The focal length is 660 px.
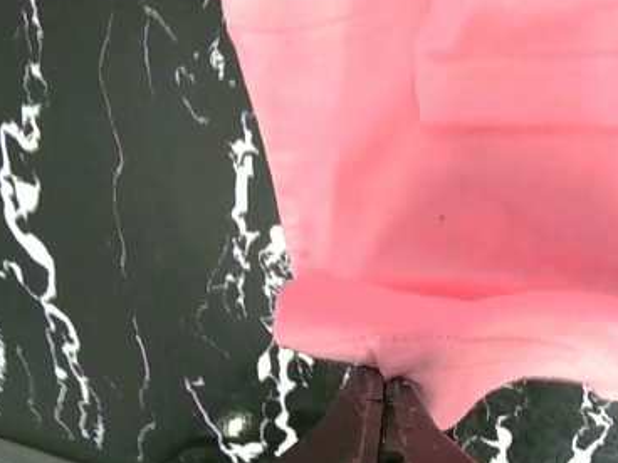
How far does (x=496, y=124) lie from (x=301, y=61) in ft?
0.240

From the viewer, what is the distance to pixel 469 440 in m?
0.094

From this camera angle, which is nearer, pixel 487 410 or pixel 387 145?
pixel 387 145

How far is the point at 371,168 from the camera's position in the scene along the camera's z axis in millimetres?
239

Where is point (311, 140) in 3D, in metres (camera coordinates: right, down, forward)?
(0.002, -0.033, 0.248)

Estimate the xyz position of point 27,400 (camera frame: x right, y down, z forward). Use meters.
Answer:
(-0.157, 0.095, 0.380)

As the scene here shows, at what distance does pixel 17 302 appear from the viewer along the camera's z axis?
0.356 metres

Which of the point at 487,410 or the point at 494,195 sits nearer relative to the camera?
the point at 494,195

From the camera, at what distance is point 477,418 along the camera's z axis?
267mm

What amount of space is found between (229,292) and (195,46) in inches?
4.09

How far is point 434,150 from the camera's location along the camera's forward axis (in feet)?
0.750

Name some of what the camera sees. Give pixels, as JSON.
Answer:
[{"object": "pink hem", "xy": [410, 338]}]

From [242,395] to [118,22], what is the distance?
170 millimetres

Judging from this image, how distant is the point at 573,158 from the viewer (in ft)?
0.687

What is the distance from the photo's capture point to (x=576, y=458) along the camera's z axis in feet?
0.836

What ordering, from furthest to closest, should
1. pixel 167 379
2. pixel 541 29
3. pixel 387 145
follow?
pixel 167 379
pixel 387 145
pixel 541 29

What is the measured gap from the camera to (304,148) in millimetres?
250

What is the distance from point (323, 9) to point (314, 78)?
23 millimetres
